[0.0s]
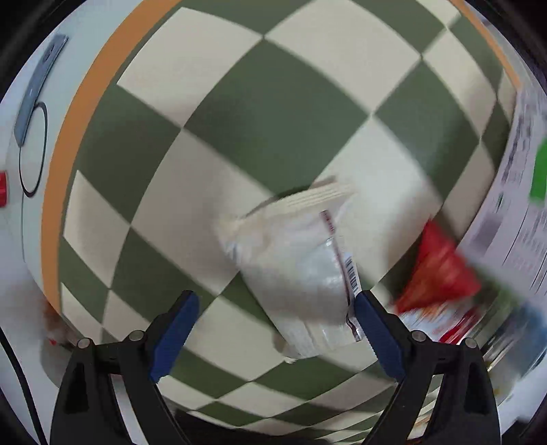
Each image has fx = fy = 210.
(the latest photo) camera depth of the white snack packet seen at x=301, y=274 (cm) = 11.5
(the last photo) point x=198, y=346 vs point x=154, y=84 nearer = point x=154, y=84
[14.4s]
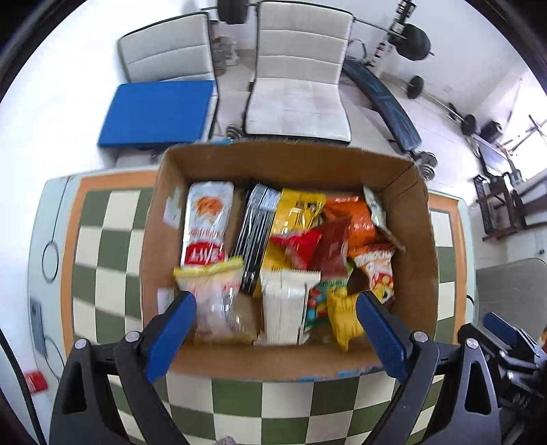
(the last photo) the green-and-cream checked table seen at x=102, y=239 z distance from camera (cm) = 27.9
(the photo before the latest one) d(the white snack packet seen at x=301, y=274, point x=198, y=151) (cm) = 8.5
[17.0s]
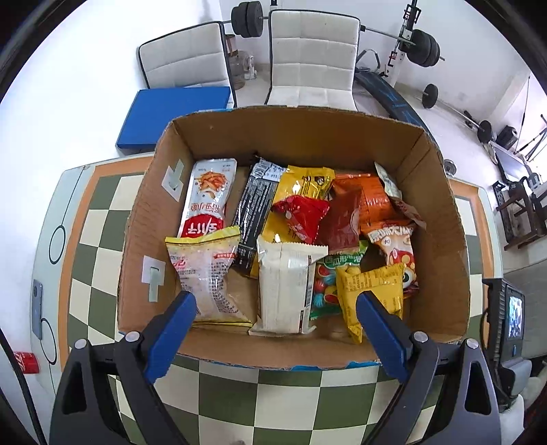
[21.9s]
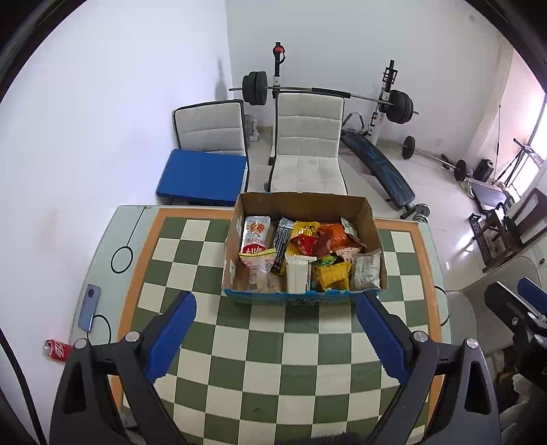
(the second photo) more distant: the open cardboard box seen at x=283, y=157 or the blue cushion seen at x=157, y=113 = blue cushion
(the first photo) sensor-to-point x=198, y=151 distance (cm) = 9.7
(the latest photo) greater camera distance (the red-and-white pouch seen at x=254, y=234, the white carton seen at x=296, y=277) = red-and-white pouch
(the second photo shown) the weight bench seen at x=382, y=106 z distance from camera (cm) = 110.7
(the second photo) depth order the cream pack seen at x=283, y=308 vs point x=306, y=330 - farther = point x=306, y=330
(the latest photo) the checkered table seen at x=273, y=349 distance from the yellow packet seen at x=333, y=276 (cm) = 19.7
